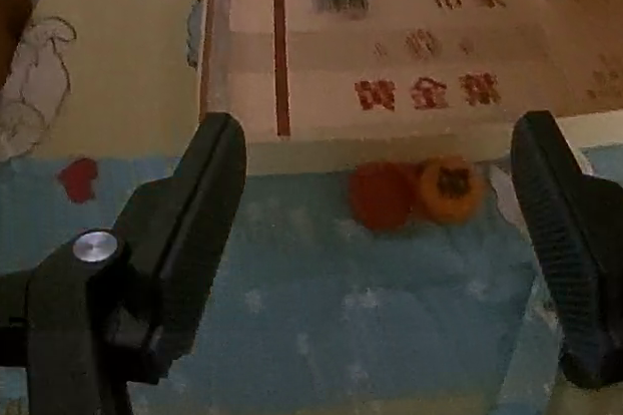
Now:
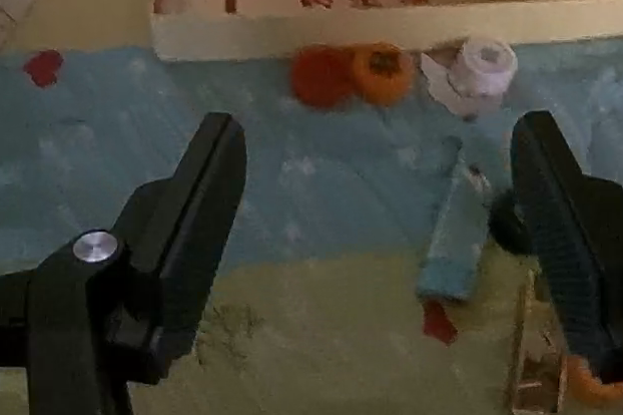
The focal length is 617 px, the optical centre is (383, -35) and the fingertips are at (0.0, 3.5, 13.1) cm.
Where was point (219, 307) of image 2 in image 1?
out of view
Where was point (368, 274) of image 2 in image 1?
out of view
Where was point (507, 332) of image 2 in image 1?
out of view
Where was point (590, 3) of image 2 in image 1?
out of view
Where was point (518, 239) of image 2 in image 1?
[586, 370]
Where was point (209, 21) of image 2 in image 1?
[260, 127]
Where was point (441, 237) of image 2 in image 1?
[512, 379]
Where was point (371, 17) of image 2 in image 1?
[436, 120]
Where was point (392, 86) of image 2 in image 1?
[462, 208]
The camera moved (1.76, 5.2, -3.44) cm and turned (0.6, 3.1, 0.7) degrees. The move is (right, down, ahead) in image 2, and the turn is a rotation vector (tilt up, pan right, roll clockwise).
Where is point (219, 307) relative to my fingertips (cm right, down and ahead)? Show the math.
In image 1: out of view, so can't triangulate
Depth by eye ~ 20.3 cm
Right of the camera ~ -6.2 cm
Down from the camera ~ 13.0 cm
From the fingertips = (right, down, depth) - fingertips = (-6.2, 13.0, 20.3) - (0.0, 3.5, 13.1) = (-6.2, 9.5, 7.2) cm
Would the fingertips close on that exact spot? no
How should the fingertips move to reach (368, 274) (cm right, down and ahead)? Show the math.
In image 1: out of view, so can't triangulate
Depth by eye ~ 22.4 cm
Right of the camera ~ -0.6 cm
Down from the camera ~ 12.3 cm
From the fingertips = (right, down, depth) - fingertips = (-0.6, 12.3, 22.4) - (0.0, 3.5, 13.1) = (-0.6, 8.8, 9.3) cm
Would the fingertips close on that exact spot? no
